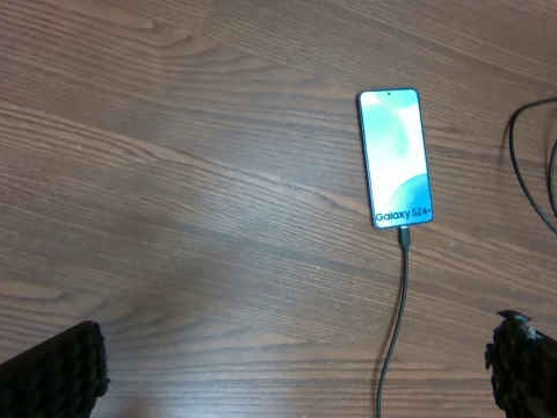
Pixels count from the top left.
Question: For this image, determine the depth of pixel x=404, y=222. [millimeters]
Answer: 427

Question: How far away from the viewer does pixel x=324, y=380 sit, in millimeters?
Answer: 414

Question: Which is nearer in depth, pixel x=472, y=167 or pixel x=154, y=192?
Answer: pixel x=154, y=192

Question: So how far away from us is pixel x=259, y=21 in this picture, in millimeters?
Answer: 409

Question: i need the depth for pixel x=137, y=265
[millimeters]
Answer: 379

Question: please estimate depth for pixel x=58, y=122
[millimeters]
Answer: 367

